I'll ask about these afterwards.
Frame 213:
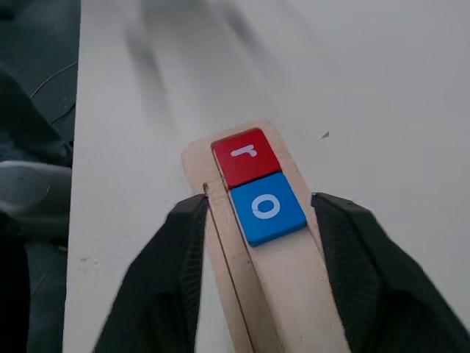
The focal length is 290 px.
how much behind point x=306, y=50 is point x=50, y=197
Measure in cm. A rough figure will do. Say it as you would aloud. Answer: Thirteen centimetres.
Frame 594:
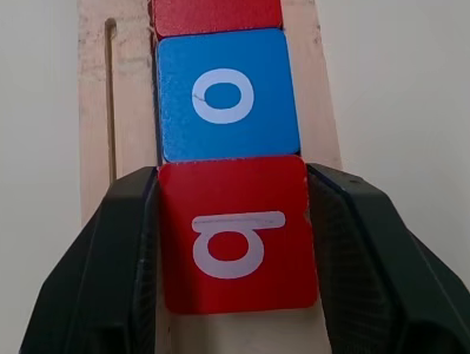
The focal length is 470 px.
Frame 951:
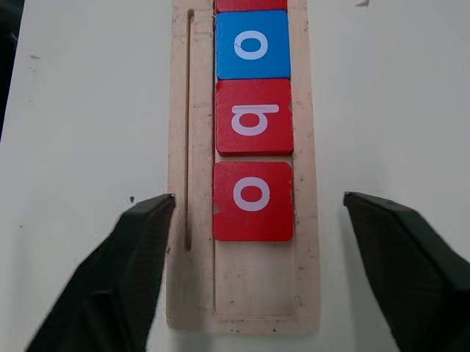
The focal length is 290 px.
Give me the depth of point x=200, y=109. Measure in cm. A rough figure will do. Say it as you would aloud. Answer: Twelve centimetres.
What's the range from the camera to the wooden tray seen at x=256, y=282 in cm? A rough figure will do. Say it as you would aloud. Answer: Ten centimetres.
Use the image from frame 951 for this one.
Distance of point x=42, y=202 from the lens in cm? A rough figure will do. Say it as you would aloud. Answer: Thirteen centimetres.
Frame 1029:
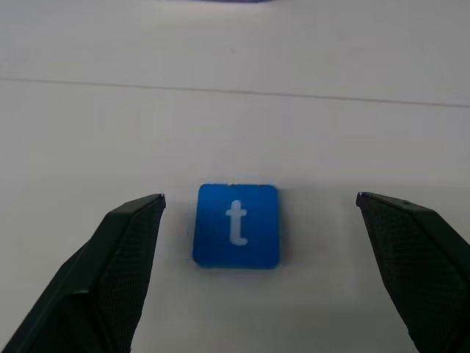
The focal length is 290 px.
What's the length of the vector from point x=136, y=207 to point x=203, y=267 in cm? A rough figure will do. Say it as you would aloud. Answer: Three centimetres.
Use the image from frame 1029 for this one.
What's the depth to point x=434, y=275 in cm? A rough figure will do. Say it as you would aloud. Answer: Six centimetres.
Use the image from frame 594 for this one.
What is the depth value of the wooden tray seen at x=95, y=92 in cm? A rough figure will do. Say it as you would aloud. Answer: Eleven centimetres.
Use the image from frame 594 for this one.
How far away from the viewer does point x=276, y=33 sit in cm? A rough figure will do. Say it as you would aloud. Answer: Eleven centimetres.
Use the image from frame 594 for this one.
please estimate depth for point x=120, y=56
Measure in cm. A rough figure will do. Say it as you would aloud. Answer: Eleven centimetres.
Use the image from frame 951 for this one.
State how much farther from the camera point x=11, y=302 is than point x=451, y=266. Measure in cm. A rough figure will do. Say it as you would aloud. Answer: Six centimetres.
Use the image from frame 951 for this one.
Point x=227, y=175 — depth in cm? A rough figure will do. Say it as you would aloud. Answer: Eleven centimetres.
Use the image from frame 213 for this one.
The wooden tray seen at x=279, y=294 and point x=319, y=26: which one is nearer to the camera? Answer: The wooden tray seen at x=279, y=294.
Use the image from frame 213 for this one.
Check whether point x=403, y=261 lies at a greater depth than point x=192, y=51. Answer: No.
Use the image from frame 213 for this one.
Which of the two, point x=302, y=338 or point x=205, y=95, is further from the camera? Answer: Point x=205, y=95.
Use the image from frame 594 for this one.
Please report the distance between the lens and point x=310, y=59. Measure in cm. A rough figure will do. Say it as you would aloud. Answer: Eleven centimetres.
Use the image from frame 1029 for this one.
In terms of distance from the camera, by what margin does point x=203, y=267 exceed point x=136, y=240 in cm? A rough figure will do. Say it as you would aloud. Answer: Two centimetres.
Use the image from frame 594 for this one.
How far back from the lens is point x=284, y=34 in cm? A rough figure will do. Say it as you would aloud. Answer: Eleven centimetres.
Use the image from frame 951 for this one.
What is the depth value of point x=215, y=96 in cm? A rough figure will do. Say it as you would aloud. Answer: Twelve centimetres.
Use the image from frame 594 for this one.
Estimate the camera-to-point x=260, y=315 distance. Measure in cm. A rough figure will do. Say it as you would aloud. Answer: Ten centimetres.
